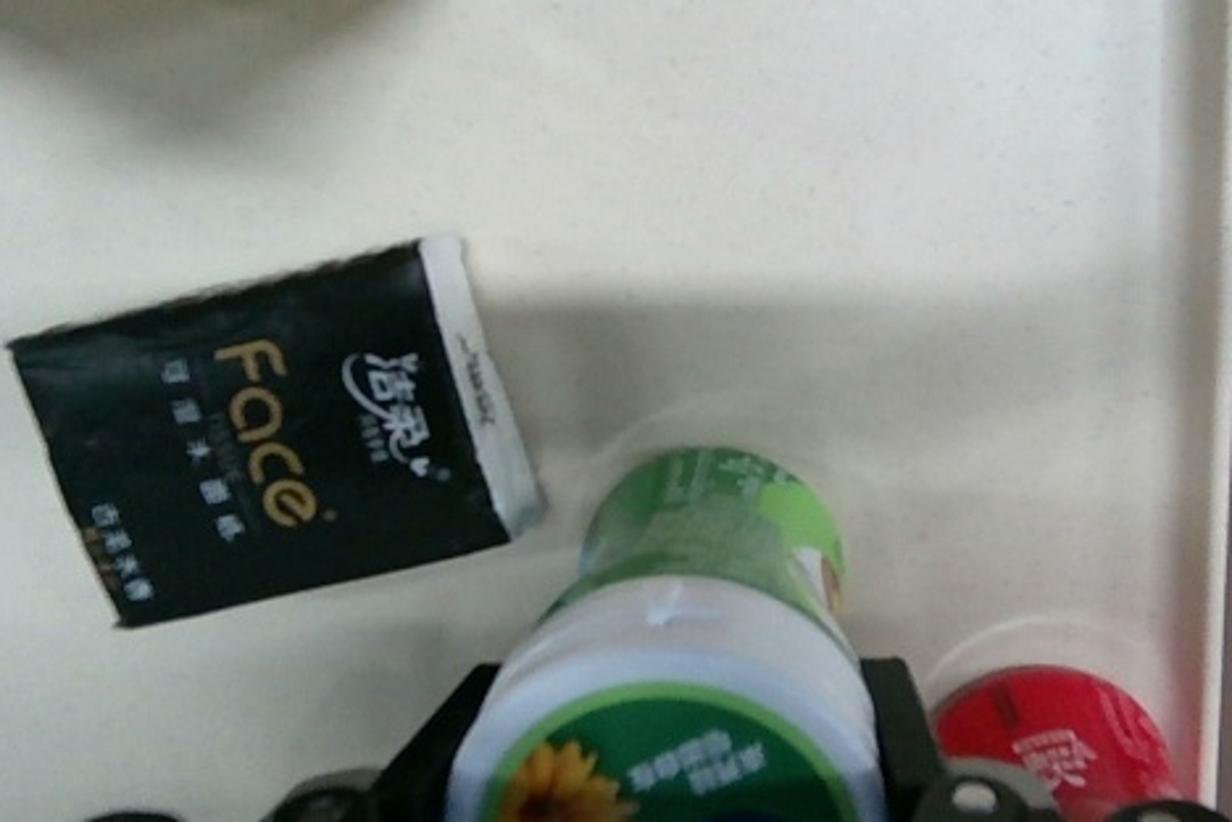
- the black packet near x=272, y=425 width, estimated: 7.1 cm.
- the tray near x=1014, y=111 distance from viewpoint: 18.3 cm.
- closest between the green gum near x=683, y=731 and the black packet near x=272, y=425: The green gum.
